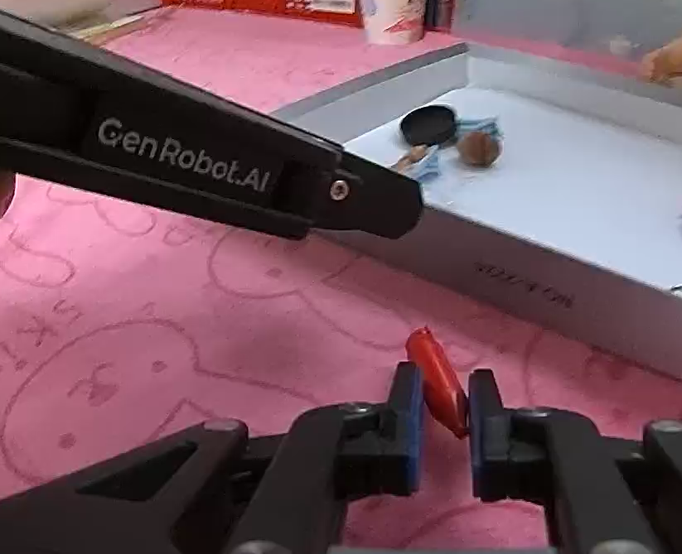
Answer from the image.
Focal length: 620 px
Roughly how far is pixel (x=665, y=335) from pixel (x=478, y=156) in the actual scene? Tell me briefly. 16.2 cm or so.
depth from camera for pixel (x=395, y=47)
Tell me briefly. Roughly 54.6 cm from the viewpoint.
Seen from the camera, which is farther off, pixel (x=478, y=156) or pixel (x=659, y=23)? Answer in a sentence. Pixel (x=659, y=23) is deeper.
